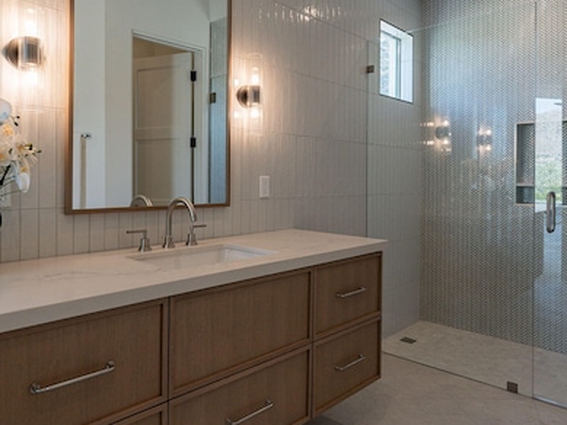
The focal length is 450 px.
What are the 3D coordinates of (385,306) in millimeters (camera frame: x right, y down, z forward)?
(703, 646, 3301)

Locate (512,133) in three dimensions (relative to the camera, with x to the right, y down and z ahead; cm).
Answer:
(135, -48, 275)

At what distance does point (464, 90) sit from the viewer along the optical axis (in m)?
2.93

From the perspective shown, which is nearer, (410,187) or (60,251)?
(60,251)

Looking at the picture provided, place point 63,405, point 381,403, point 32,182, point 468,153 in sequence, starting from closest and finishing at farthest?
1. point 63,405
2. point 32,182
3. point 381,403
4. point 468,153

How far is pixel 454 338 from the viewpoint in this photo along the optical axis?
3154 mm

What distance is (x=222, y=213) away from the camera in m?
2.17

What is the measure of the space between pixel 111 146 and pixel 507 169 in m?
2.27

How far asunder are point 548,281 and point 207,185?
2.11 m

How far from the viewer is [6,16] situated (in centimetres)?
137

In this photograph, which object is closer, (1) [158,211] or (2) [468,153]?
(1) [158,211]

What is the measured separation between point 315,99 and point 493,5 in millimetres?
1659

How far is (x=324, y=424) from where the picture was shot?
2.26 meters

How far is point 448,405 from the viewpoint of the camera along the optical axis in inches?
98.2

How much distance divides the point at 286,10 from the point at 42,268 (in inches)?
72.1

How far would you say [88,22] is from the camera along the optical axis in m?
1.58

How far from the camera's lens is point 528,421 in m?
2.36

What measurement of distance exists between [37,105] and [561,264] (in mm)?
2874

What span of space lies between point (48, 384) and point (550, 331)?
2.85 metres

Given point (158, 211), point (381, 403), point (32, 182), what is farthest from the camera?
point (381, 403)

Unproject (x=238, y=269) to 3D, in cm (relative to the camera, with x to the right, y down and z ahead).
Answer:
(-15, 18, 147)

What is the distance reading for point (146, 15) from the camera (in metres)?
1.78

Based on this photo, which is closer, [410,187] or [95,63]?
[95,63]
